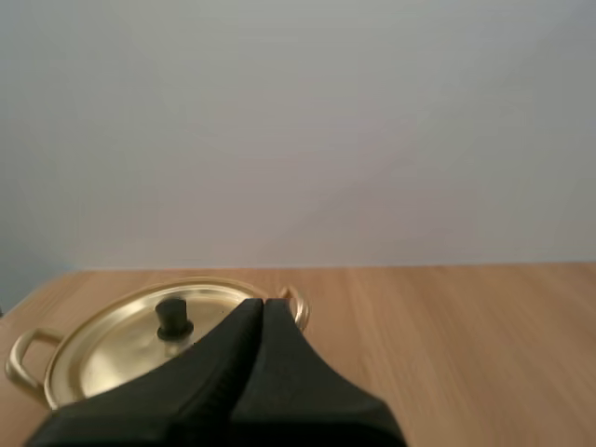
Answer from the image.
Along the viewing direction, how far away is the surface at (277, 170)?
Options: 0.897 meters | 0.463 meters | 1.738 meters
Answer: 0.463 meters
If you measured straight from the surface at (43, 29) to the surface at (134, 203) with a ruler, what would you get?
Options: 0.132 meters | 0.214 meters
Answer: 0.214 meters
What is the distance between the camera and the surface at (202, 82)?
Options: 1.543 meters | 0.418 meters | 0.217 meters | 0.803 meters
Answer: 0.418 meters
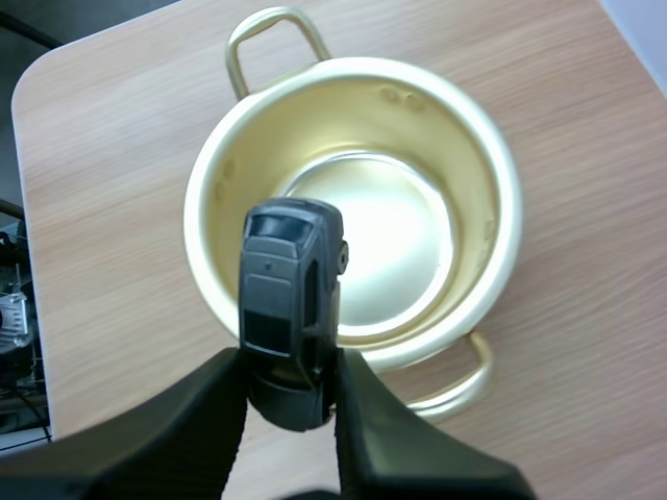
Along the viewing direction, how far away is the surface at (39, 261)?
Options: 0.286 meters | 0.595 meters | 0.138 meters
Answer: 0.286 meters
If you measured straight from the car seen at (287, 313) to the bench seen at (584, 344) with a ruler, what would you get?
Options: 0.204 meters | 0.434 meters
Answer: 0.204 meters
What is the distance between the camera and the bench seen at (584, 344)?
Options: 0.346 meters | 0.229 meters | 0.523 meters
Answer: 0.229 meters
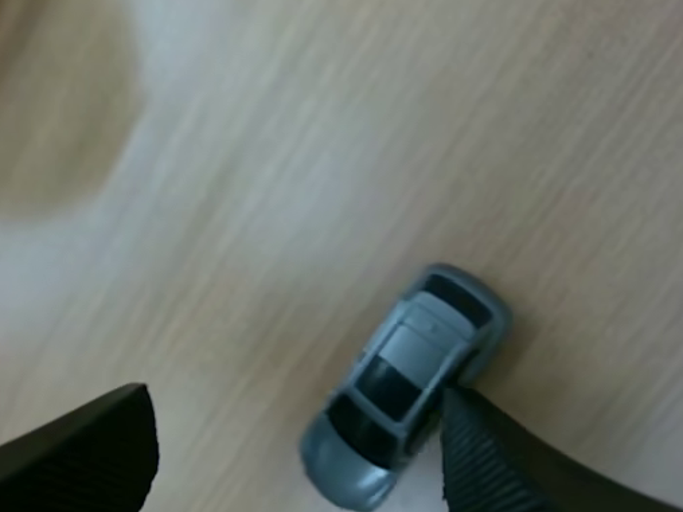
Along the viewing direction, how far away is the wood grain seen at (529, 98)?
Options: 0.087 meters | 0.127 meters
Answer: 0.127 meters
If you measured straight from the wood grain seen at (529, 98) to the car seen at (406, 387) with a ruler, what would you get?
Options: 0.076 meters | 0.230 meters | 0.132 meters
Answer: 0.076 meters
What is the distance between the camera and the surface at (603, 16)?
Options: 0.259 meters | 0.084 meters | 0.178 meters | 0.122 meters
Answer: 0.122 meters
